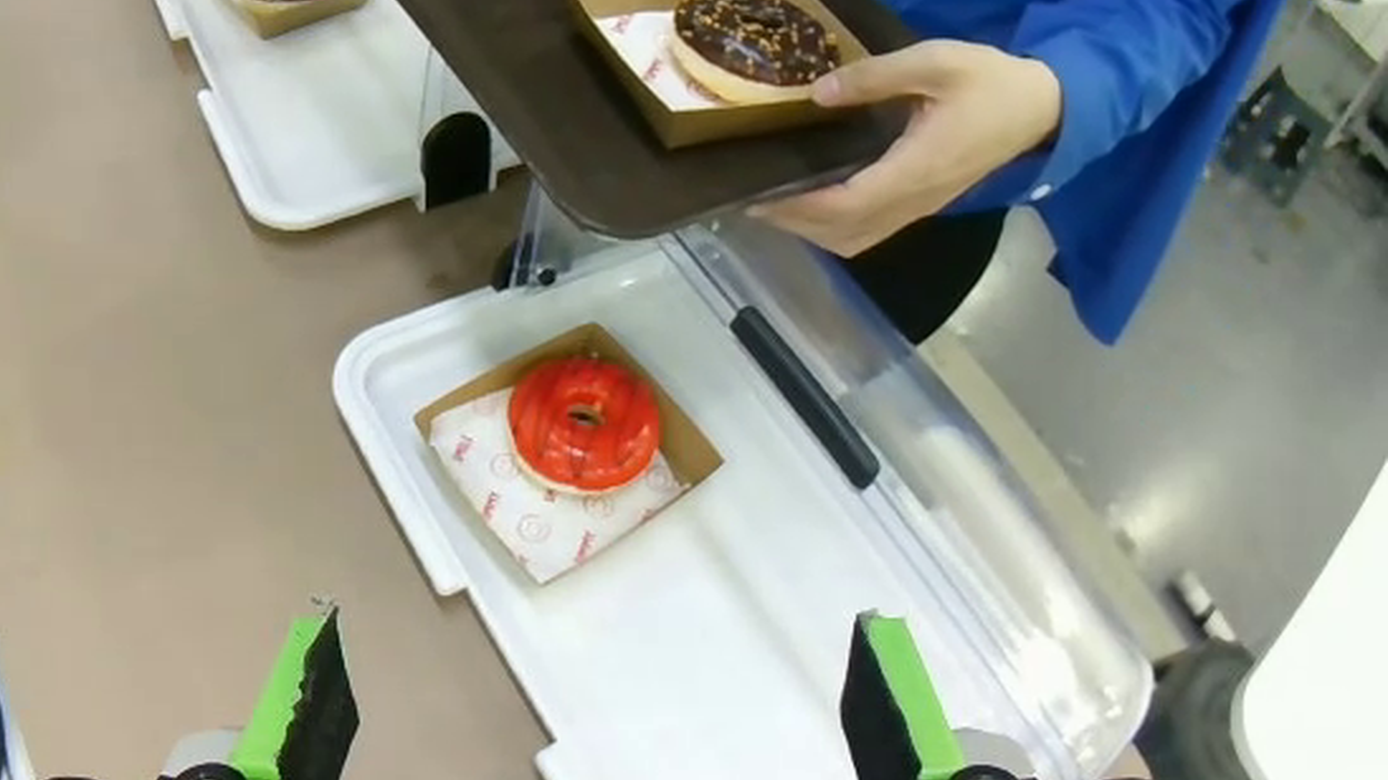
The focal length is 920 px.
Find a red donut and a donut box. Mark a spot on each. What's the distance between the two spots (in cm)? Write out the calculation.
Red donut: pixel (586, 421), depth ≈ 54.7 cm
Donut box: pixel (553, 530), depth ≈ 53.0 cm
Offset across the image ≈ 6.6 cm
Depth offset = 54.7 − 53.0 = 1.7 cm
Distance = √(offset across the image² + depth offset²) = √(6.6² + 1.7²) = 6.8 cm
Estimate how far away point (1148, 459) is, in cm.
187.3
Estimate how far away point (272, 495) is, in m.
0.523
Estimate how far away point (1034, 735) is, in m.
0.494
